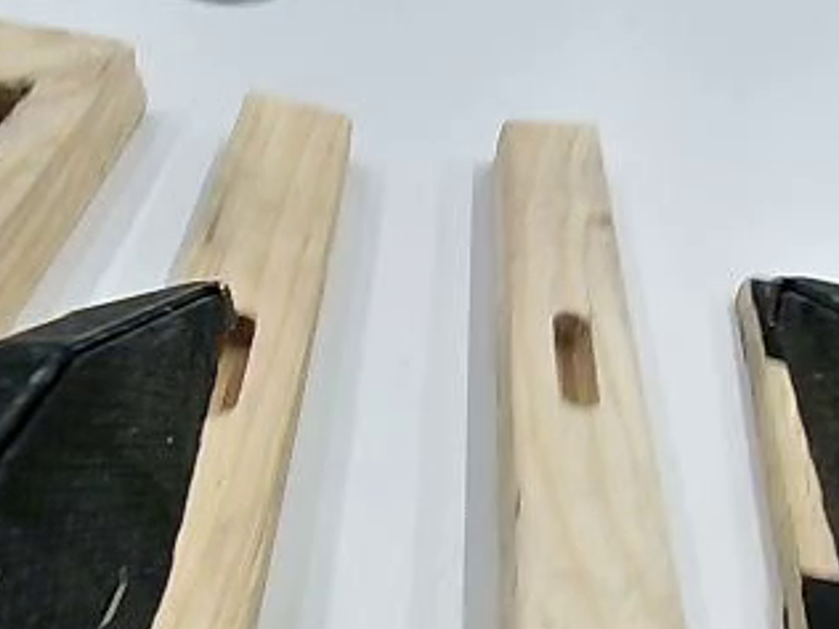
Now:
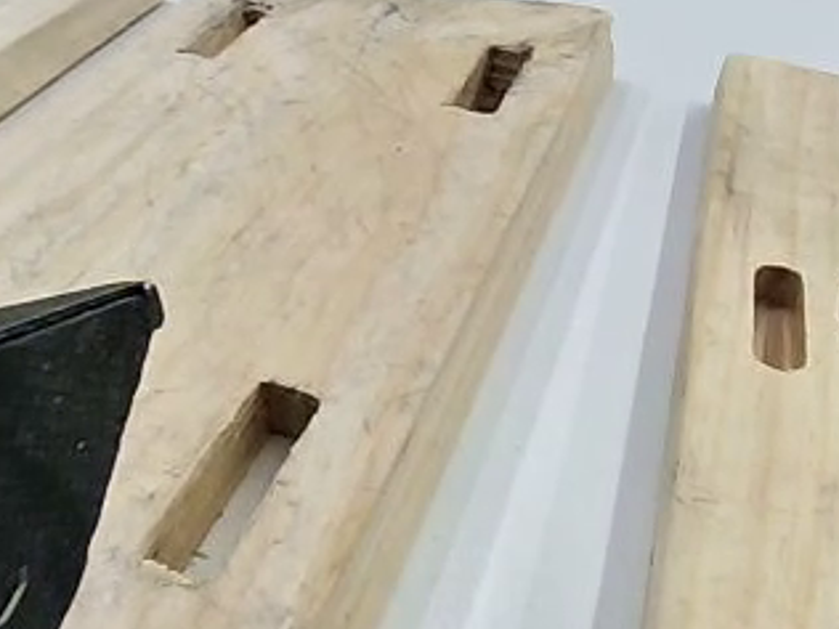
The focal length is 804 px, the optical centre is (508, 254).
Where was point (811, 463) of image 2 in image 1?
[215, 496]
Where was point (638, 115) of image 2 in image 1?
[165, 149]
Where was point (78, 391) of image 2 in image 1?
on the gripper
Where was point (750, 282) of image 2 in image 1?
hidden
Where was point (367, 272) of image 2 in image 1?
out of view
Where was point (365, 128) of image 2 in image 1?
out of view
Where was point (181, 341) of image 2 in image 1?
out of view
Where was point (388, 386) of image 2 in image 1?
out of view
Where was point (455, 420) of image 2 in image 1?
out of view
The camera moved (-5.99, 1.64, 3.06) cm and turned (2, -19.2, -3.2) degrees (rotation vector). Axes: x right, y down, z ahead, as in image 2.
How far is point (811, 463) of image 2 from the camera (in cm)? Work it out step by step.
Same point in image 1: (215, 496)
Lens distortion: small
With the camera's turn undone = (215, 496) rotated by (-2, 19.2, 3.2) degrees = (482, 502)
Shift in x = 482 − 811 = -329 px
Pixels from centre = 482 − 508 = -26 px
Depth = (focal length × move right − pixels from centre × move ahead) / shift = (804 × (-5.99) − (-26) × 3.06) / (-329) = (-4815.96 − (-79.56)) / (-329) = -4736.4 / (-329) = 14.4 cm
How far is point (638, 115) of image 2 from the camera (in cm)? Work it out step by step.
Same point in image 1: (165, 149)
Lens distortion: small
With the camera's turn undone = (165, 149) rotated by (-2, 19.2, 3.2) degrees = (459, 174)
Shift in x = 459 − 638 = -179 px
Pixels from centre = 459 − 508 = -49 px
Depth = (focal length × move right − pixels from centre × move ahead) / shift = (804 × (-5.99) − (-49) × 3.06) / (-179) = (-4815.96 − (-149.94)) / (-179) = -4666.02 / (-179) = 26.1 cm
